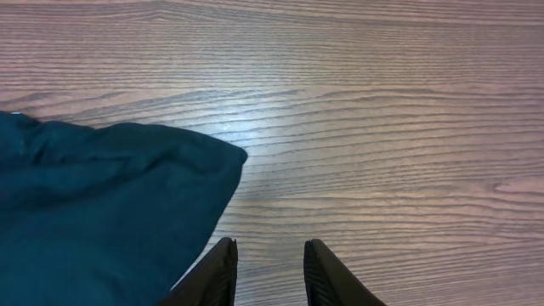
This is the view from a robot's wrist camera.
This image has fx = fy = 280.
**Question:** Is the cloth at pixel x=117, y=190 on the left or right of the gripper as seen in the photo?
**Answer:** Left

**Question:** I need the approach-axis distance from the fingertips to the cloth.
**Answer:** 0.165m

